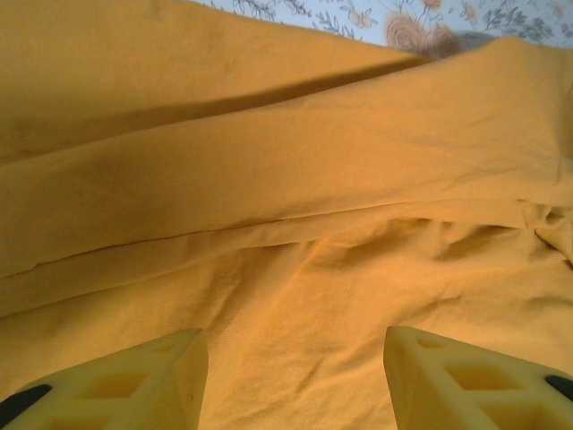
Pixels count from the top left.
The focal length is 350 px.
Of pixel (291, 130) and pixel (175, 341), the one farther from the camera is pixel (291, 130).
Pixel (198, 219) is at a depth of 6.4 inches.
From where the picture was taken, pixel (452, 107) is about 9.1 inches away.
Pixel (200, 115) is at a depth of 6.7 inches.
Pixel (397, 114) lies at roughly 8.3 inches from the camera.
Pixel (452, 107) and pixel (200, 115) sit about 6.5 inches from each other.
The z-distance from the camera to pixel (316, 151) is 7.3 inches.
